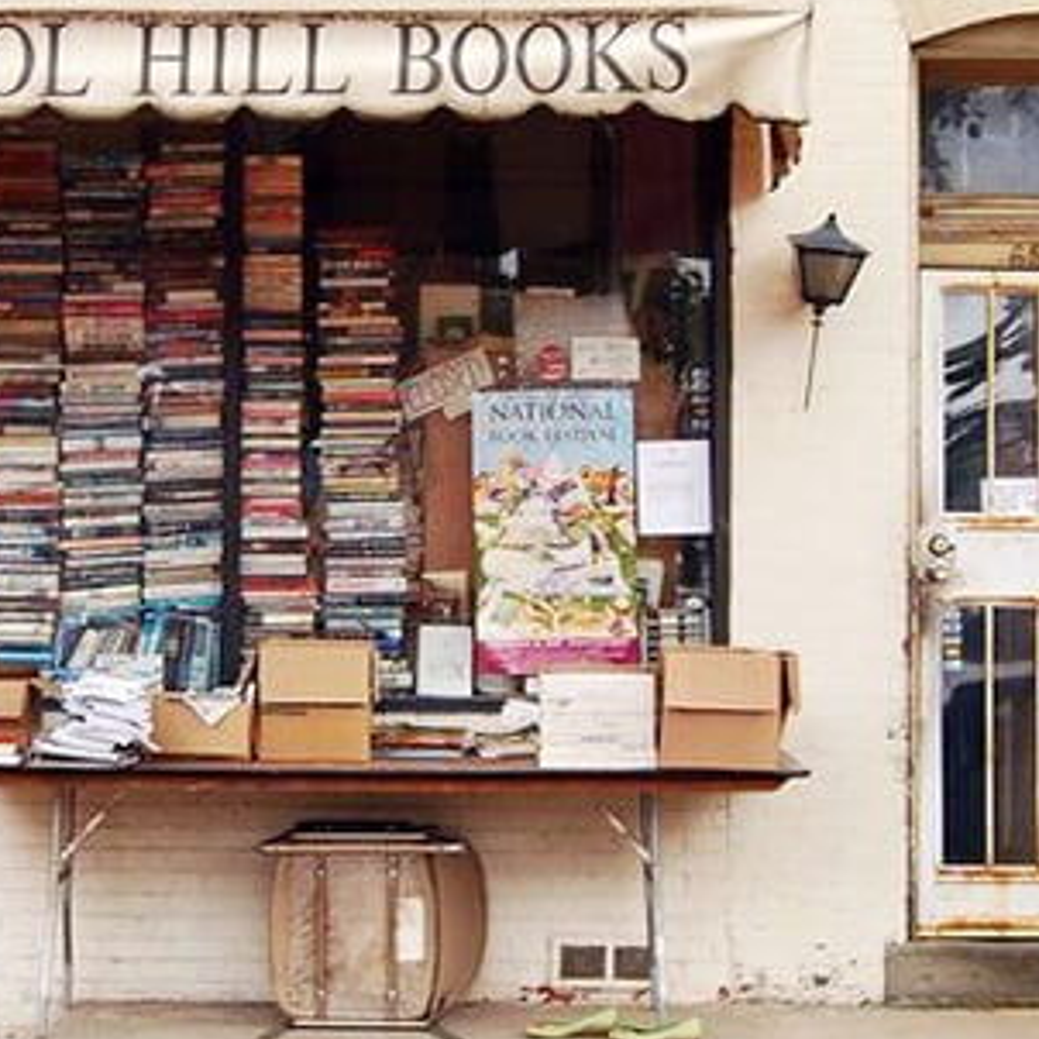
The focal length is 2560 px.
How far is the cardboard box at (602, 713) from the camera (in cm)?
736.7
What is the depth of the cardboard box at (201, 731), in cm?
737.5
